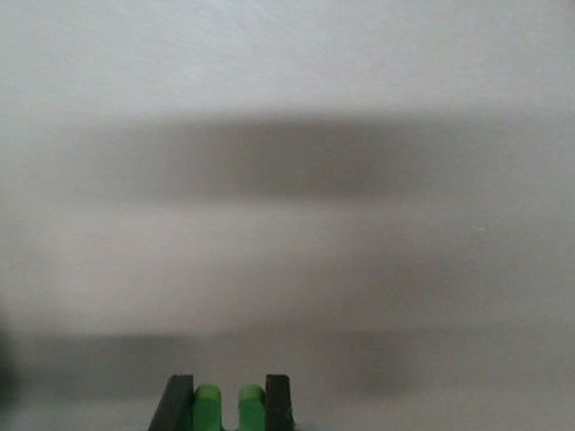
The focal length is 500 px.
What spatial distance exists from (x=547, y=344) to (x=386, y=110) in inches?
4.43

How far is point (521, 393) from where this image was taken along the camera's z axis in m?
0.205

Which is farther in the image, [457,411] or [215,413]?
[457,411]

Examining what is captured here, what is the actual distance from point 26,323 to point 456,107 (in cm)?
18.0

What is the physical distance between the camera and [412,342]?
7.78 inches

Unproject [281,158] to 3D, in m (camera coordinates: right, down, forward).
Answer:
(-0.002, -0.020, 0.177)

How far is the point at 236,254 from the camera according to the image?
0.610 feet

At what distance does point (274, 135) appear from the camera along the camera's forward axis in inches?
6.86

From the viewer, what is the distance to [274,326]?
19.4 cm

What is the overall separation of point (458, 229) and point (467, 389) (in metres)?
0.068

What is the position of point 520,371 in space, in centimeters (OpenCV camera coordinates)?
(9.2, 6.2, 20.2)

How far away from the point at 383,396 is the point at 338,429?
2.4 cm

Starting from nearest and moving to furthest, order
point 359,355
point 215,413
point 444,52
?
point 215,413 < point 444,52 < point 359,355

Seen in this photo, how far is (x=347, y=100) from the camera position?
0.563 ft

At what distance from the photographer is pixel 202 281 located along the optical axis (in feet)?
0.618

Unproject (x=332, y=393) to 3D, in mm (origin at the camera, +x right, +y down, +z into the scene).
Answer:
(18, 72, 203)

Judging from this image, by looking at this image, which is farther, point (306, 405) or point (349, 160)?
point (306, 405)

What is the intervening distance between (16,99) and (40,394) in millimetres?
119

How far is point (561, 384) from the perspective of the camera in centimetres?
20.4

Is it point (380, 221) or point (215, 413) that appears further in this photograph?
point (380, 221)

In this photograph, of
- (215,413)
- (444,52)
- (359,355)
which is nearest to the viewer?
(215,413)

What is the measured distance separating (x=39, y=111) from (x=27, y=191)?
30 mm

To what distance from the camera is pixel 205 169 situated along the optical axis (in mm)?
177
